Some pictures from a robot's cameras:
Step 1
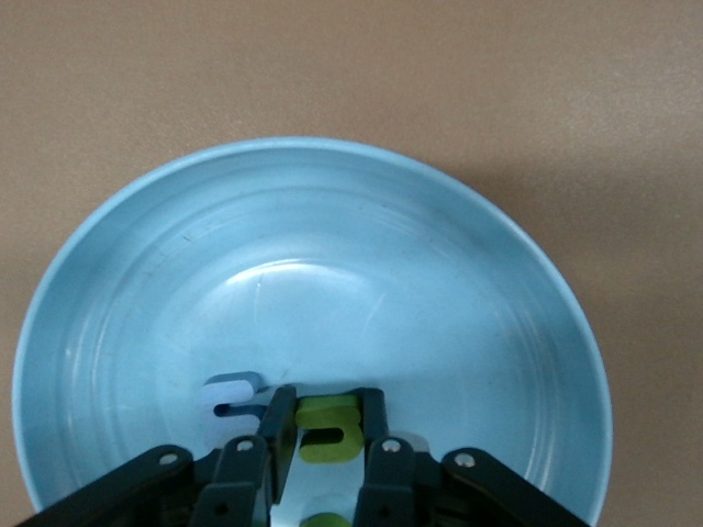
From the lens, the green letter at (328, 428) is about fifteen centimetres away.
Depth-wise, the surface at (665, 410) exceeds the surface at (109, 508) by seven centimetres.
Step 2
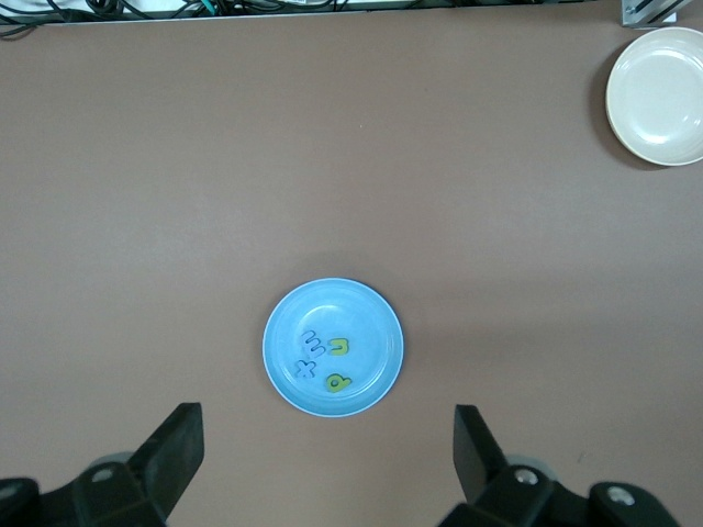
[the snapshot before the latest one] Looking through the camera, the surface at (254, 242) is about fifteen centimetres away.
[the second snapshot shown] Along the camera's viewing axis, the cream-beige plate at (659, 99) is sixty-four centimetres out.
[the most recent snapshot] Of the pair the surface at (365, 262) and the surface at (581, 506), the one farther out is the surface at (365, 262).
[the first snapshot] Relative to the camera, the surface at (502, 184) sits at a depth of fifteen centimetres.
